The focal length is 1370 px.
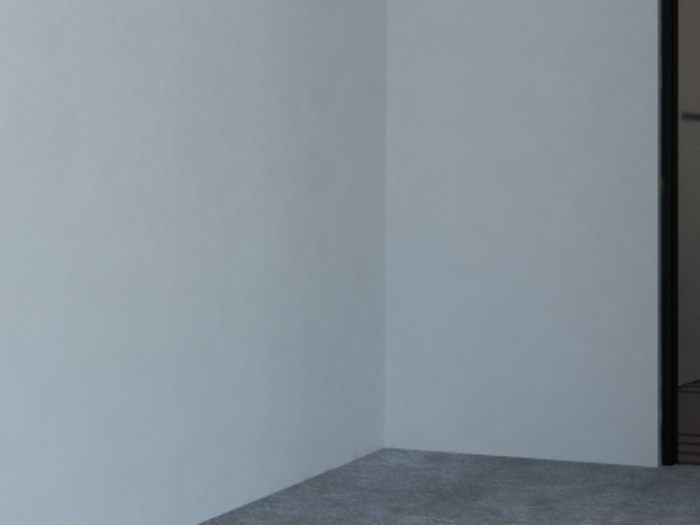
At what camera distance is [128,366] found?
2.80 m

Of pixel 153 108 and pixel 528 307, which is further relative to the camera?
pixel 528 307

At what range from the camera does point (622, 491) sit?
10.5 ft

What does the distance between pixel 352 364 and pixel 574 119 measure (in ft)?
2.81

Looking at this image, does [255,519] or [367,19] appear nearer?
[255,519]

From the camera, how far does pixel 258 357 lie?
10.6ft

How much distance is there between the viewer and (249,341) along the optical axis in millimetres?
3187

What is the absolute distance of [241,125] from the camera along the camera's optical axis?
3.12 meters

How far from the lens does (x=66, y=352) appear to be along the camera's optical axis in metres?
2.64

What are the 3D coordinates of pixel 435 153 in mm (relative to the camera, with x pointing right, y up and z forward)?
(228, 291, 3703)

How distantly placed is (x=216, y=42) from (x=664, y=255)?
1.25 meters

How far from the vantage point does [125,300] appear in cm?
278

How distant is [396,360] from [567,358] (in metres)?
0.49

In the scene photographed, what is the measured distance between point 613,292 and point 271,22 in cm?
110

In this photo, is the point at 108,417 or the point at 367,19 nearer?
the point at 108,417

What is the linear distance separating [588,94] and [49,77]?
4.85ft

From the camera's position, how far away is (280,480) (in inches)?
131

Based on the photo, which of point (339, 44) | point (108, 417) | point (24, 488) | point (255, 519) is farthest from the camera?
point (339, 44)

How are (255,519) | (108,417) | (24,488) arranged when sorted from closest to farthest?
1. (24,488)
2. (108,417)
3. (255,519)

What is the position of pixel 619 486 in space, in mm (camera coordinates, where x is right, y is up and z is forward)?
(638, -533, 3259)

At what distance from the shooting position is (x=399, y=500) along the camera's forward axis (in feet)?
10.5

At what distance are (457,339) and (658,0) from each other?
105 centimetres

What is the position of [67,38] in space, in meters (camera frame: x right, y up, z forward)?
(-0.51, 0.41, 2.60)
